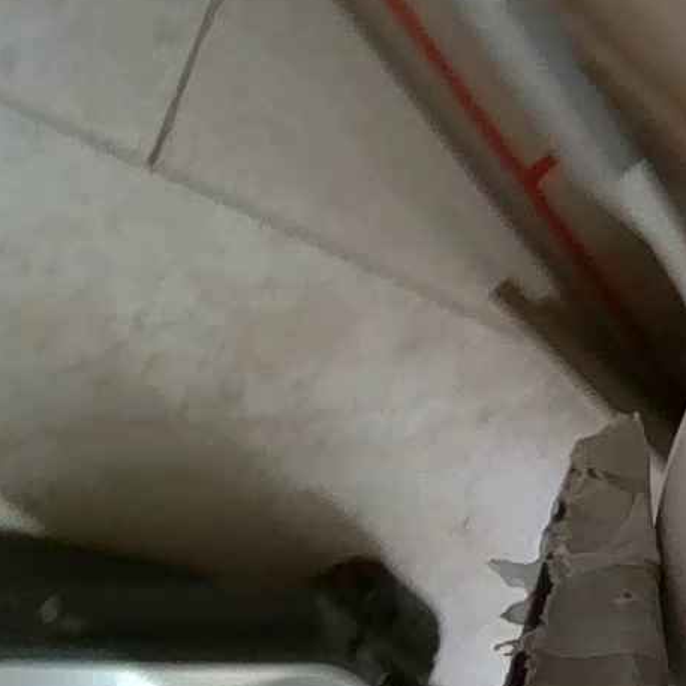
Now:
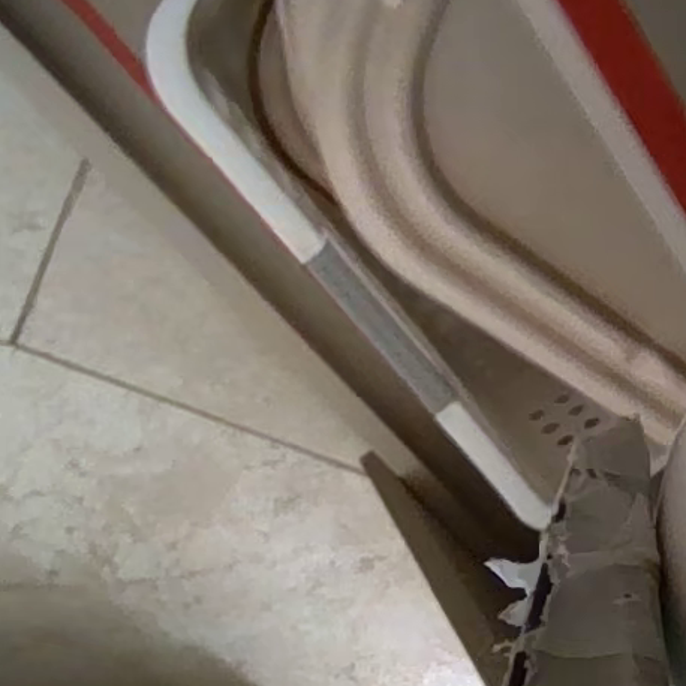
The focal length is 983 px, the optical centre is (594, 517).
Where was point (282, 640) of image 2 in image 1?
[399, 491]
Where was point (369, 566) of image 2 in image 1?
[486, 419]
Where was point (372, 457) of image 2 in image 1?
[507, 287]
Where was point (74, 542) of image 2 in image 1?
[204, 378]
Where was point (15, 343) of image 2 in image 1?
[153, 166]
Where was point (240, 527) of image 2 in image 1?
[363, 371]
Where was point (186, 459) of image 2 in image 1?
[314, 295]
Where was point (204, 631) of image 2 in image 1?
[325, 477]
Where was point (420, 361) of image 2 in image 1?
[600, 126]
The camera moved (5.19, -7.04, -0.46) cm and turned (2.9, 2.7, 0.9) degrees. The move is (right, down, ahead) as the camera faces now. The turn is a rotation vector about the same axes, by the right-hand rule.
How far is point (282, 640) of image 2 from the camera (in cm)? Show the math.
Same point in image 1: (399, 491)
Lens distortion: small
Corrected for the turn = (399, 491) rotated by (-2.9, -2.7, -0.9) degrees = (350, 544)
Parallax in y = 544 - 640 = -96 px
Pixels from centre = 544 - 517 = 27 px
Depth = (focal length * move down - pixels from centre * move ahead) / parallax = (983 * (-7.04) - 27 * (-0.46)) / (-96) = (-6920.32 - (-12.42)) / (-96) = -6907.9 / (-96) = 72.0 cm
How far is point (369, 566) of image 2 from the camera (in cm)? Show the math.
Same point in image 1: (486, 419)
Lens distortion: small
Corrected for the turn = (486, 419) rotated by (-2.9, -2.7, -0.9) degrees = (438, 471)
Parallax in y = 471 - 566 = -95 px
Pixels from centre = 471 - 517 = -46 px
Depth = (focal length * move down - pixels from centre * move ahead) / parallax = (983 * (-7.04) - (-46) * (-0.46)) / (-95) = (-6920.32 - 21.16) / (-95) = -6941.48 / (-95) = 73.1 cm
